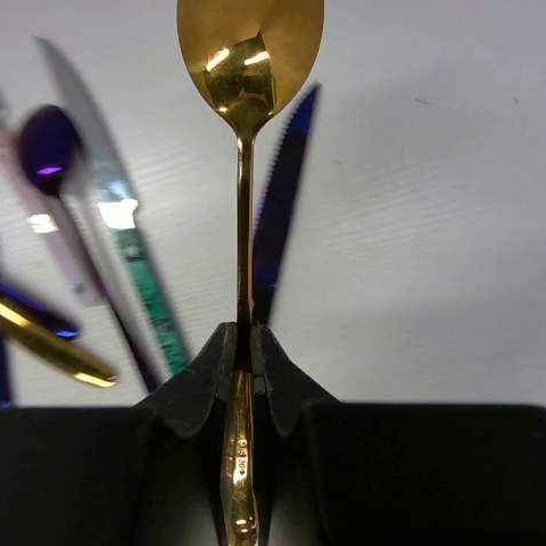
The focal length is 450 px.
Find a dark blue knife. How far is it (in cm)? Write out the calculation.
Location: (281, 193)
Endpoints: (263, 198), (295, 205)
Size in the image = sqrt((295 - 263)**2 + (205 - 198)**2) = 33 px
Physical size ~ 1.8 cm
Depth = focal length * physical size / size in the image = 450 * 1.8 / 33 = 24.5 cm
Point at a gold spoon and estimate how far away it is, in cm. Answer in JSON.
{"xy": [249, 47], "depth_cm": 12.1}
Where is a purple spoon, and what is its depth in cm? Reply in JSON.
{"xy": [48, 149], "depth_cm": 24.8}
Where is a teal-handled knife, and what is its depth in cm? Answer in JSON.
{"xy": [139, 274], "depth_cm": 25.2}
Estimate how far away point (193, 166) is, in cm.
25.0
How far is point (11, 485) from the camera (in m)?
0.03
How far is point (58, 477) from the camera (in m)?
0.03
